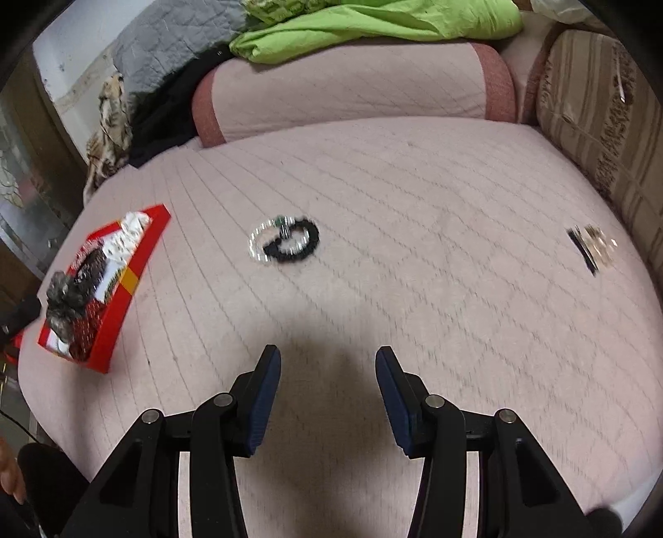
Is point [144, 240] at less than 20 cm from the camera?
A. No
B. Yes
A.
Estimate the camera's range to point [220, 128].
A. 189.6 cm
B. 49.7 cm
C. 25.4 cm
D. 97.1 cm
B.
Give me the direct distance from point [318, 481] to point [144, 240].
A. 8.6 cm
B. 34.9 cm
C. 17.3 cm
B.
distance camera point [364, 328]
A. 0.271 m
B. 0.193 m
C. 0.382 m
B.
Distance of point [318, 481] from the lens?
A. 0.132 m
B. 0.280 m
A.
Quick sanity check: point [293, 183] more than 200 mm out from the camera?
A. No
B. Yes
B.
